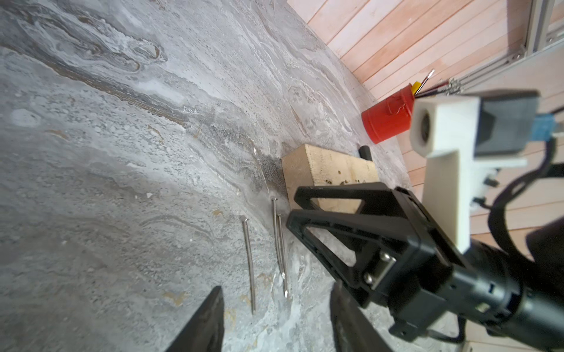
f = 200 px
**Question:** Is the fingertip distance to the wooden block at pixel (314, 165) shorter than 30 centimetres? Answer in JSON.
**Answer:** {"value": true}

